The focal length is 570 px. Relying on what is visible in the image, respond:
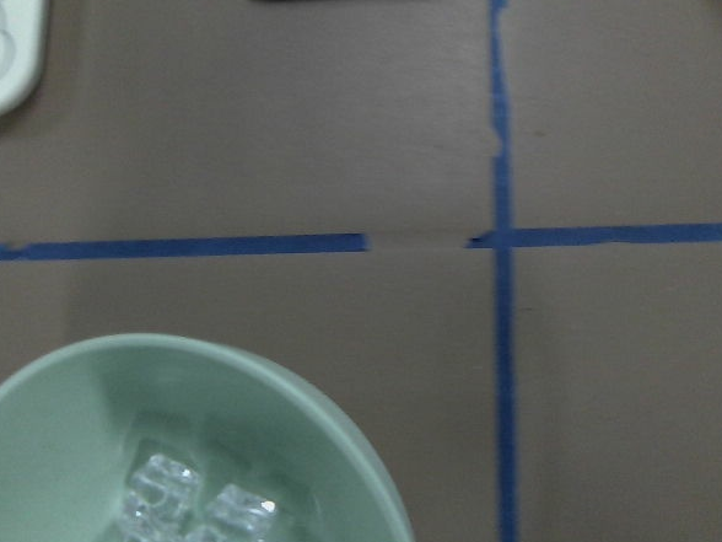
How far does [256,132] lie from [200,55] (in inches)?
2.21

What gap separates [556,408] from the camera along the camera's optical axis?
28.7 centimetres

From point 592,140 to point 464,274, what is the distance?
10.1cm

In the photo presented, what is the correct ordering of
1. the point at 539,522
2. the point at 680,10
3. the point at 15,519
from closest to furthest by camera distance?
the point at 15,519
the point at 539,522
the point at 680,10

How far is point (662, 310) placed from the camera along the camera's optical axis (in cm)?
29.2

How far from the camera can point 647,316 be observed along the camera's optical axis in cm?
29.2

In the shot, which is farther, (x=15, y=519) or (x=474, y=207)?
(x=474, y=207)

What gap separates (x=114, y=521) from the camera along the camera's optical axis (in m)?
0.21

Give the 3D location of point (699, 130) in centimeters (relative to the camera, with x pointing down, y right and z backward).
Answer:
(-7.5, 18.2, -30.4)

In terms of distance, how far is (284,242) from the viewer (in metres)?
0.31

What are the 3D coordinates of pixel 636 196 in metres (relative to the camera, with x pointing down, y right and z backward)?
(-0.040, 0.146, -0.300)

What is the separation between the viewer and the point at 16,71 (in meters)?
0.32

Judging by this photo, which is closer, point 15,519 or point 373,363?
point 15,519

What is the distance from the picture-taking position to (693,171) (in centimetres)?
30.1

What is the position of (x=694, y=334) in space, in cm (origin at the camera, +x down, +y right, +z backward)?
(3.3, 17.1, -28.9)

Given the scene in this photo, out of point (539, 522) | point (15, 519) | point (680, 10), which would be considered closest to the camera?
point (15, 519)

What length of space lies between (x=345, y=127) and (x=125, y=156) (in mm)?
123

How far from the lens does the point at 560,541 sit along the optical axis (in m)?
0.28

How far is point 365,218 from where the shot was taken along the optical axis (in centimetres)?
30.5

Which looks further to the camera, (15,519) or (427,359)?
(427,359)

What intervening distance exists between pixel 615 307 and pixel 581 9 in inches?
6.59

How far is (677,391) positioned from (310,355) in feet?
0.62

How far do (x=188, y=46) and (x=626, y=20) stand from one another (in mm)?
246
